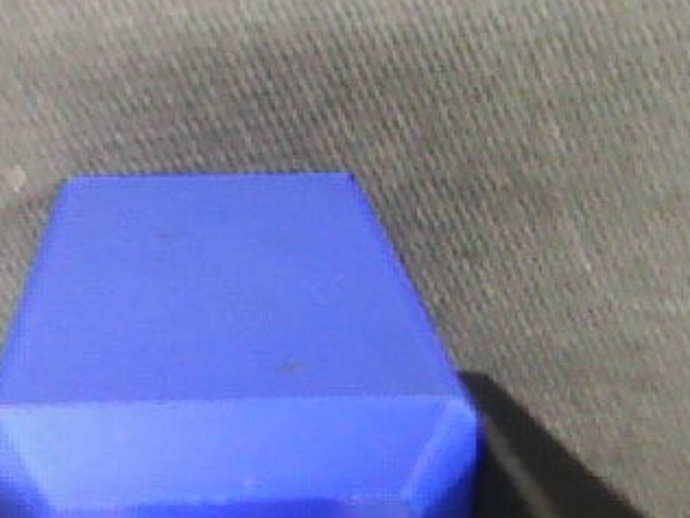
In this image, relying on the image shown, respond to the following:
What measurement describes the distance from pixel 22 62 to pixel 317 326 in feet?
0.260

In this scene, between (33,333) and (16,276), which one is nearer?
(33,333)

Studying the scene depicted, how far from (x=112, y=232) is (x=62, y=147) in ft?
0.122

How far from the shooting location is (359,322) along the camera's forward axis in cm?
10.6

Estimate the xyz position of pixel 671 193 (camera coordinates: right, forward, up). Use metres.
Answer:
(0.052, 0.181, 0.011)

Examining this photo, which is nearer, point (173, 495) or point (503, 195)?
point (173, 495)

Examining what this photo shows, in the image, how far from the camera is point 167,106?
0.163 metres

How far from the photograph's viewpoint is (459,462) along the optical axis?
0.096 metres

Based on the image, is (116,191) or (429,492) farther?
(116,191)

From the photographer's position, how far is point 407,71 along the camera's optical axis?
16.7cm

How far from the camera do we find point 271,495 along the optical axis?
0.295 feet

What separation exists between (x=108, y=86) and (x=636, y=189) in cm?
8.6

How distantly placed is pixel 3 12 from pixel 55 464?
0.292ft

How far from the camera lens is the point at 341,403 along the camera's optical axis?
9.1 centimetres

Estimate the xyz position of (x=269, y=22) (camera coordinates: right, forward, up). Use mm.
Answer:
(-11, 162, 36)

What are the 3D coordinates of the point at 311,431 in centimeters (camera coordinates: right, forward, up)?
(-0.3, 9.1, -1.4)

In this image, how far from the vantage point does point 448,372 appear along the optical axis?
9.9 centimetres

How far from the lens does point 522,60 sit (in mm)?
170

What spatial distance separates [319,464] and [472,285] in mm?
94

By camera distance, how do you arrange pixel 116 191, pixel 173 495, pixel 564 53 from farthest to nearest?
pixel 564 53 > pixel 116 191 > pixel 173 495

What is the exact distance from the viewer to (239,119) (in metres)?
0.166

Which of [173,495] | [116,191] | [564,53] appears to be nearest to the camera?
[173,495]
